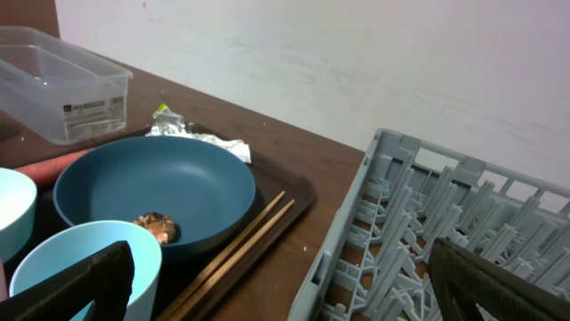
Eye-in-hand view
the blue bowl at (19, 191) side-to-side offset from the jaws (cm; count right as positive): -25
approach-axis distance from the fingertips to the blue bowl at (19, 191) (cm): 16
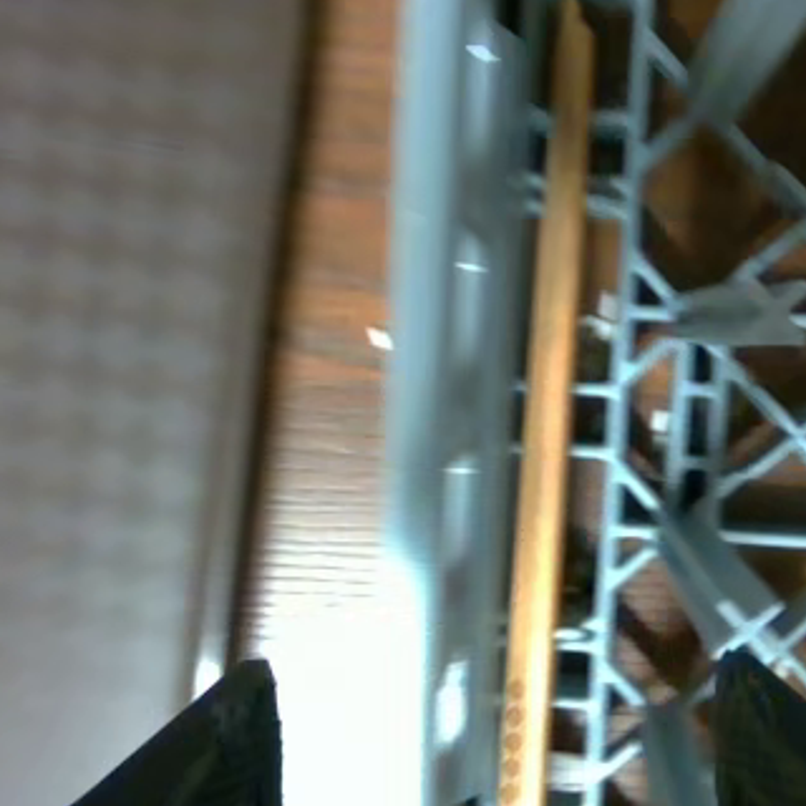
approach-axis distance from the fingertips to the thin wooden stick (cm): 13
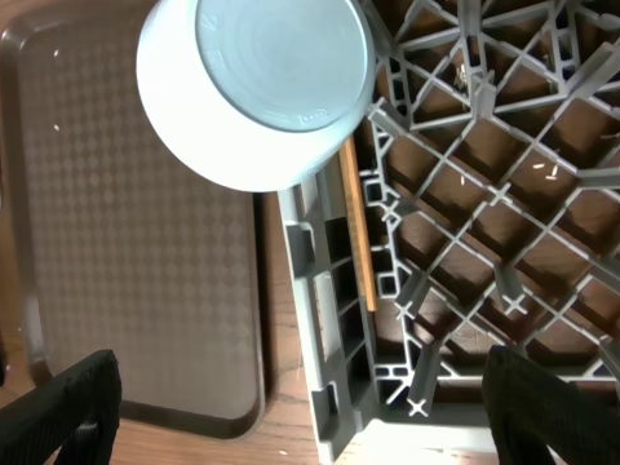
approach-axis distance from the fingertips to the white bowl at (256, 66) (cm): 12
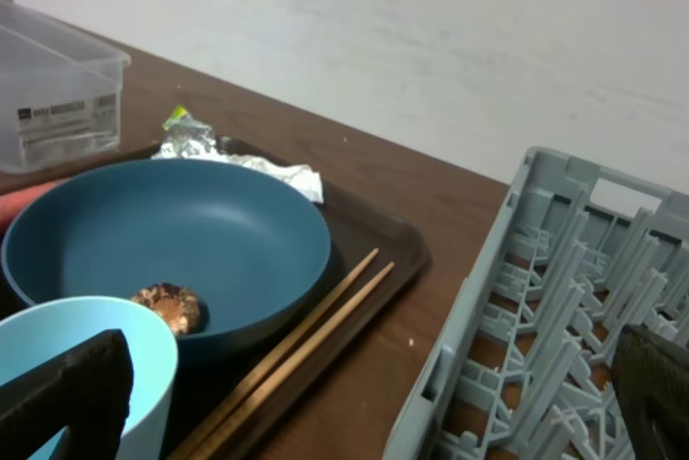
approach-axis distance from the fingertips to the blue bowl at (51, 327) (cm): 9
